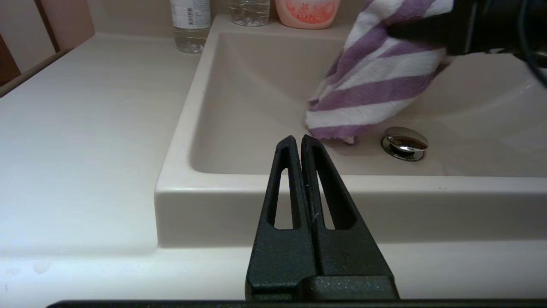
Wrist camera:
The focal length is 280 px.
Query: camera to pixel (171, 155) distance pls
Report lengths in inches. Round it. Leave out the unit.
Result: 7
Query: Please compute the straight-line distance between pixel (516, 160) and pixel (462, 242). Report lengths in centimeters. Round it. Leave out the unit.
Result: 27
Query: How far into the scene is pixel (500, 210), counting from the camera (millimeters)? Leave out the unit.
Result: 197
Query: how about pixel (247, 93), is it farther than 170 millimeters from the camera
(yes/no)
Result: yes
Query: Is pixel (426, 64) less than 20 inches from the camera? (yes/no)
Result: yes
